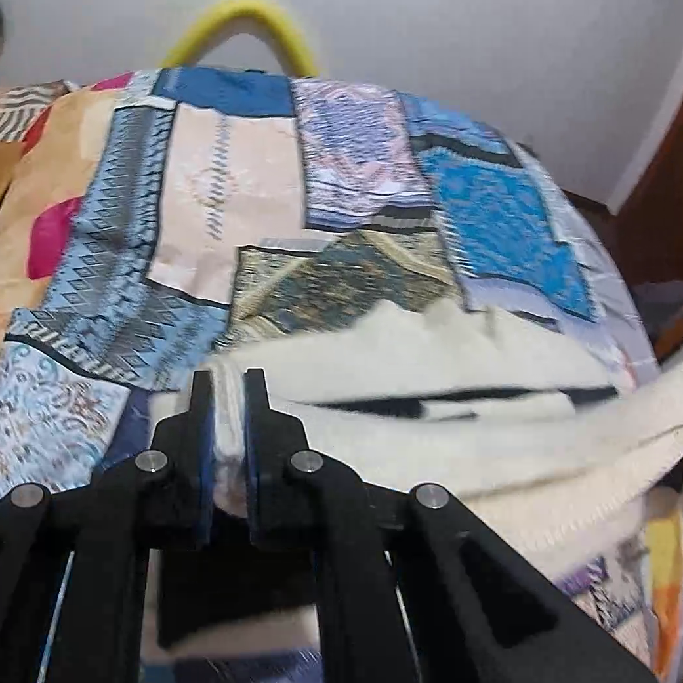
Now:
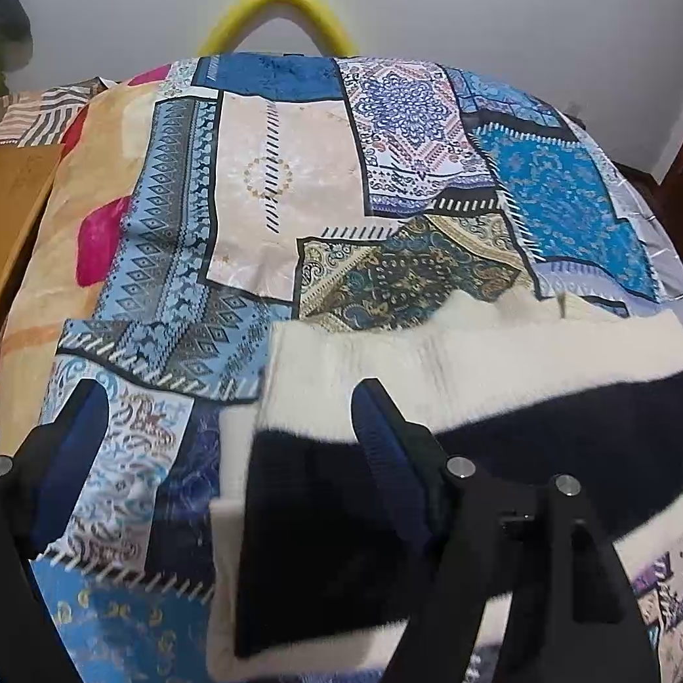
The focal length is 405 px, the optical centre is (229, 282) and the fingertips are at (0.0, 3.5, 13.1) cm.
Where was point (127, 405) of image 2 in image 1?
[66, 391]
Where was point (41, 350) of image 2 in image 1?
out of view
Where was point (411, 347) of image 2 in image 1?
[330, 352]
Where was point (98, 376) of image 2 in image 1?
[41, 362]
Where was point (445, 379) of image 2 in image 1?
[361, 383]
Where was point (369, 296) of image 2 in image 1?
[299, 302]
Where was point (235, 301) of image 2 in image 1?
[173, 301]
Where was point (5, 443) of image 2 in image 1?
out of view
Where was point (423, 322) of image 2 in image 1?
[349, 328]
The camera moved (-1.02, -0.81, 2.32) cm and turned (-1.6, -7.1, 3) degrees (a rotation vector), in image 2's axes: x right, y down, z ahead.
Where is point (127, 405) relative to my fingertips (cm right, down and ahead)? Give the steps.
Match in image 1: (66, 391)
Lens distortion: too large to triangulate
Depth by eye ≈ 26.3 cm
Right of the camera ≈ -7.0 cm
Down from the camera ≈ 8.5 cm
Offset = (right, down, depth) - fingertips = (-7.0, 8.5, 26.3) - (0.0, 3.5, 13.1) = (-7.0, 5.0, 13.2) cm
Would closing now pinch that exact spot? no
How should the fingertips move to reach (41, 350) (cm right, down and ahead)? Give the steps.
Match in image 1: out of view, so can't triangulate
Depth by eye ≈ 31.1 cm
Right of the camera ≈ -15.9 cm
Down from the camera ≈ 5.7 cm
Offset = (right, down, depth) - fingertips = (-15.9, 5.7, 31.1) - (0.0, 3.5, 13.1) = (-15.9, 2.2, 18.0) cm
Would closing now pinch that exact spot? no
